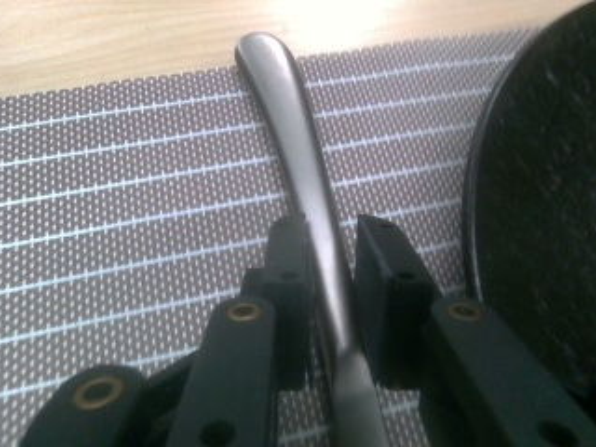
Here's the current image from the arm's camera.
### Depth estimate for the placemat near (86,187), please. (Unit: mm)
114 mm

### How far is pixel (304,30) located from the plate near (589,187)? (Unit: mm)
102 mm

### What is the distance between pixel (490,146) and the metal utensil near (295,140), measured point to point? (Unit: mm)
52 mm

### Of pixel (406,384) and pixel (490,146), which sits deeper in the scene?
Pixel (490,146)

### From the camera, how far is the plate near (589,187)? (Unit: mm)
114 mm

